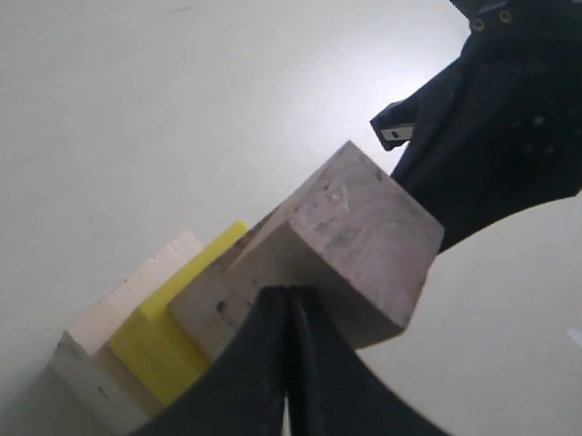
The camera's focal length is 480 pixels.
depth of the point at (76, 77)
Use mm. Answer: around 369 millimetres
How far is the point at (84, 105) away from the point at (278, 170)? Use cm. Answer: around 16.5 centimetres
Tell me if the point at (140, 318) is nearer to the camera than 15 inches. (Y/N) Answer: Y
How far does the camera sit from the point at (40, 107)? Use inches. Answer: around 13.6 inches
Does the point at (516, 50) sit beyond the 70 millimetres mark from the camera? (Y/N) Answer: Y
